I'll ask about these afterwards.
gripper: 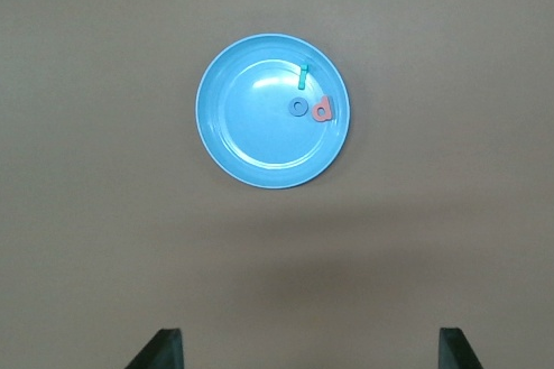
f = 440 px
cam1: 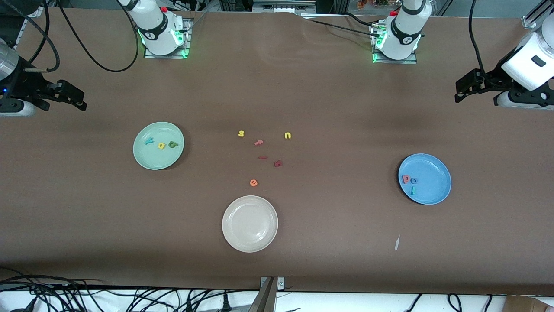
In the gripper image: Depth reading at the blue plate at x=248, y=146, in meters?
0.583 metres
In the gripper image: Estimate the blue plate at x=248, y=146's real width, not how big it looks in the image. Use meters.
0.199 metres
